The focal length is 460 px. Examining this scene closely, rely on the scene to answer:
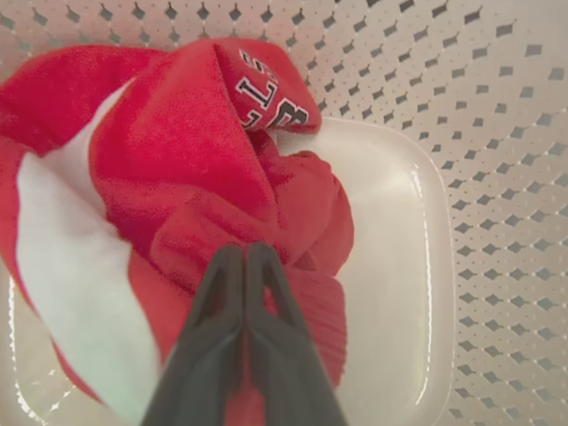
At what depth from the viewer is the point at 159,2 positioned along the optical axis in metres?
0.168

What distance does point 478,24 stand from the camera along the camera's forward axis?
6.92 inches

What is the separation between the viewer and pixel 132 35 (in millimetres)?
181

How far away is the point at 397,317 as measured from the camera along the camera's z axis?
270 millimetres

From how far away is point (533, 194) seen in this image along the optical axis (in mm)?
213

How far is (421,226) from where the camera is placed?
274 millimetres

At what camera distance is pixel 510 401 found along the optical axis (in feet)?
0.724

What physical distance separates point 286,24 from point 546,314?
16.8 cm

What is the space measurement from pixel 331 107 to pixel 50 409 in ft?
0.729

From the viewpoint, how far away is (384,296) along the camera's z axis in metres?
0.271

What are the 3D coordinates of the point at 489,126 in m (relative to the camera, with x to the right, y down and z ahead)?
(0.094, -0.040, 0.218)

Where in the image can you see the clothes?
[184,159]

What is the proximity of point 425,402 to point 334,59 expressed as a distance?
0.639ft

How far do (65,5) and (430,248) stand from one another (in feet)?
0.719

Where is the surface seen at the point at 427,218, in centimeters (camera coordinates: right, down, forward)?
(8.3, 0.3, 27.3)
